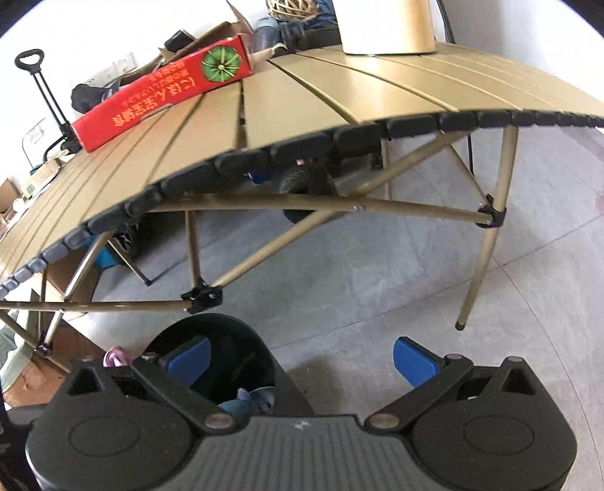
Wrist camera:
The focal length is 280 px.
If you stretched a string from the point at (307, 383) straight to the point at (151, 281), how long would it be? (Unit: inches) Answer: 25.8 in.
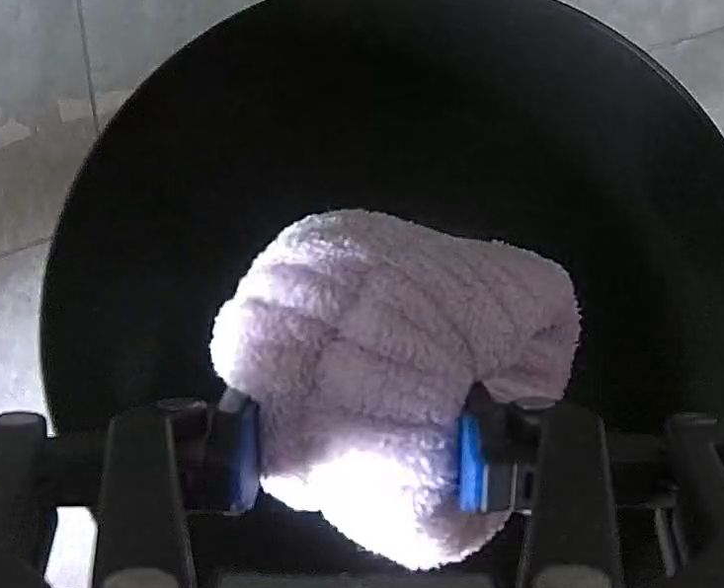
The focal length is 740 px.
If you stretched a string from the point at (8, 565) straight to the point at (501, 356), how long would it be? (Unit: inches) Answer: 3.7 in.
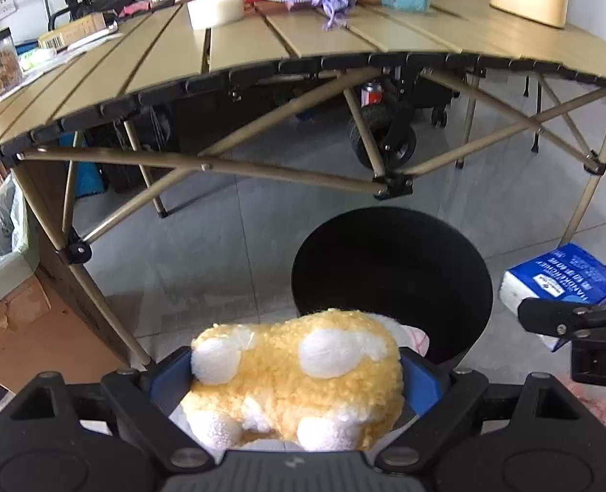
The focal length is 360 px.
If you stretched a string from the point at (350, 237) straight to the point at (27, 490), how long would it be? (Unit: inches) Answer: 17.5 in.
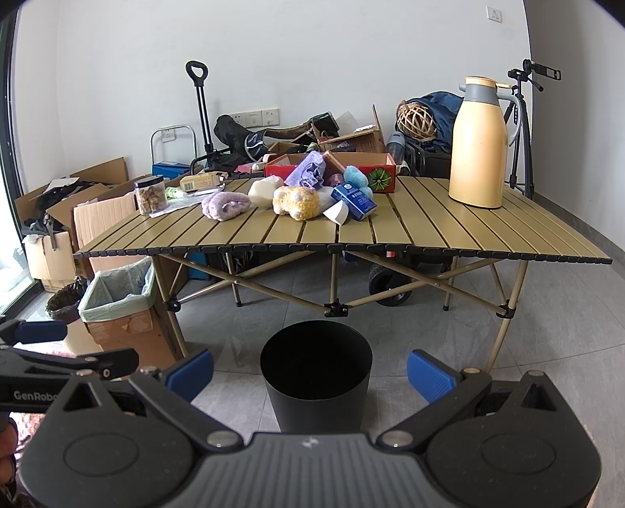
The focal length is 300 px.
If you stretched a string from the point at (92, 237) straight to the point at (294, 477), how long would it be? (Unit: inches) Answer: 54.5 in.
